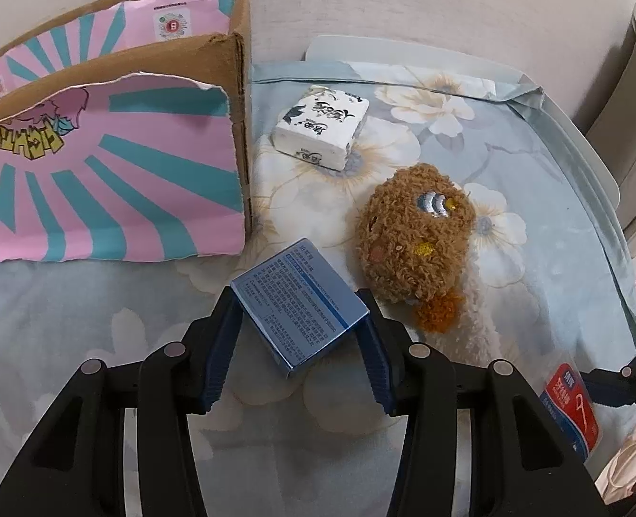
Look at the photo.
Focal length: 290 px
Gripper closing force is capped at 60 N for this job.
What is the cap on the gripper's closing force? 60 N
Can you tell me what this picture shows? A black gripper holds a small blue box over a pale blue floral cloth, with a fuzzy brown plush toy, a small white box, a red and blue item and a pink and teal cardboard box around it.
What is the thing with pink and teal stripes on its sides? It is a cardboard box.
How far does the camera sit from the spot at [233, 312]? 0.093 m
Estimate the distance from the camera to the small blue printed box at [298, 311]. 0.094 m
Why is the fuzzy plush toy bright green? The fuzzy plush toy is actually brown, not green.
